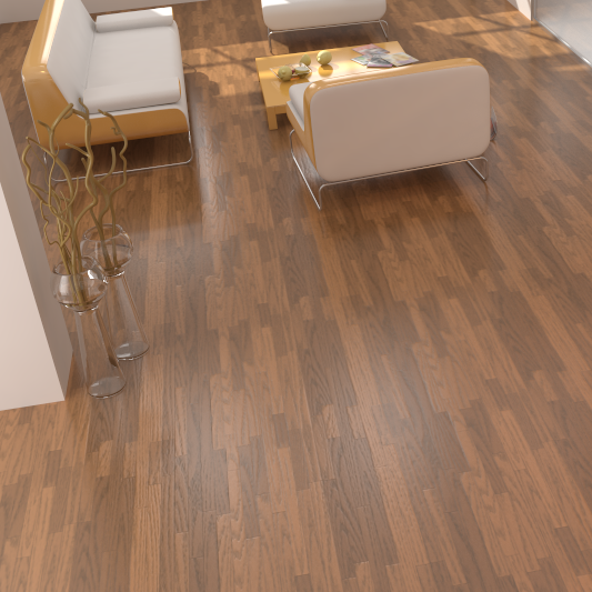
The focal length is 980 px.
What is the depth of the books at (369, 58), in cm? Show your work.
Opposite edges: (352, 59), (388, 59)
Real size ≈ 24.0 cm
Size in pixels = 388 - 352 = 36 px
Distance from the camera = focal length × real size / size in pixels = 980 × 24.0 / 36 = 653.3 cm
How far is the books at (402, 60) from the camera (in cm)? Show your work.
Opposite edges: (381, 58), (418, 61)
Real size ≈ 24.6 cm
Size in pixels = √((418 - 381)² + (61 - 58)²) = 37 px
Distance from the camera = focal length × real size / size in pixels = 980 × 24.6 / 37 = 651.6 cm
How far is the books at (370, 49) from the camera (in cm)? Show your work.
Opposite edges: (355, 51), (389, 51)
Real size ≈ 23.5 cm
Size in pixels = 389 - 355 = 34 px
Distance from the camera = focal length × real size / size in pixels = 980 × 23.5 / 34 = 677.4 cm
